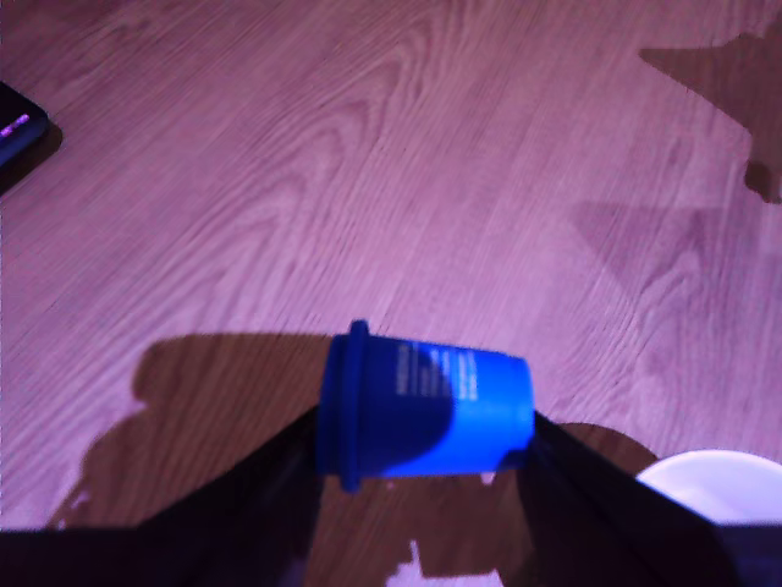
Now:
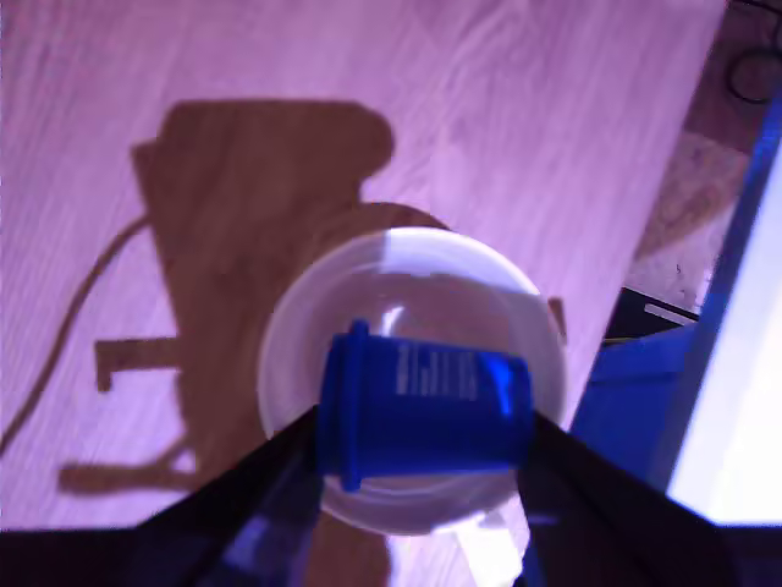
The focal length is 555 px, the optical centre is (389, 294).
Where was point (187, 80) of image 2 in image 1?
[411, 299]
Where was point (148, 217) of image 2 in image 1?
hidden
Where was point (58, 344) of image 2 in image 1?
hidden
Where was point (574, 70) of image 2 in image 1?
[749, 322]
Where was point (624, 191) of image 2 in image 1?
out of view
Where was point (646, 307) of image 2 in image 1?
hidden
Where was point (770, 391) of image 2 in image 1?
out of view
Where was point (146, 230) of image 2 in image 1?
hidden
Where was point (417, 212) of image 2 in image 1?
[623, 436]
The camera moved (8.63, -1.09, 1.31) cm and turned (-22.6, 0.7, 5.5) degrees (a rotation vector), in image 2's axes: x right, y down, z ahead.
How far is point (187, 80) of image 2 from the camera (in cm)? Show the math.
Match in image 1: (411, 299)
Lens distortion: small
With the camera's turn undone = (411, 299) rotated by (22.6, -0.7, -5.5) degrees = (395, 67)
Shift in x = 395 - 187 = 208 px
Pixels from centre = 395 - 389 = 6 px
Depth = (focal length * move right - pixels from centre * move ahead) / shift = (555 * 8.63 - 6 * 1.31) / 208 = (4789.65 - 7.86) / 208 = 4781.79 / 208 = 23.0 cm
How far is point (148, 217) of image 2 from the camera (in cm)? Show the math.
Match in image 1: hidden, so can't triangulate
Depth ~ 22.4 cm
